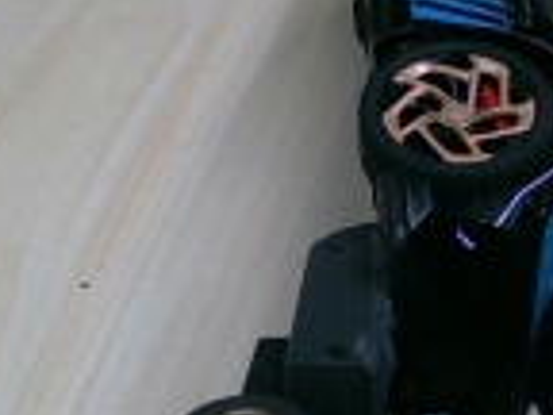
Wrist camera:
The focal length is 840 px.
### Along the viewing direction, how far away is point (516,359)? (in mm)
81 mm

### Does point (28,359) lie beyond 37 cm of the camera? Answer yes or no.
no

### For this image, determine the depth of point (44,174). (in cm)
18.3 cm

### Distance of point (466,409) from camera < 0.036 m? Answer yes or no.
no

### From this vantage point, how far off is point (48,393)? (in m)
0.150 m

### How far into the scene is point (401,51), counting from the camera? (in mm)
81 mm

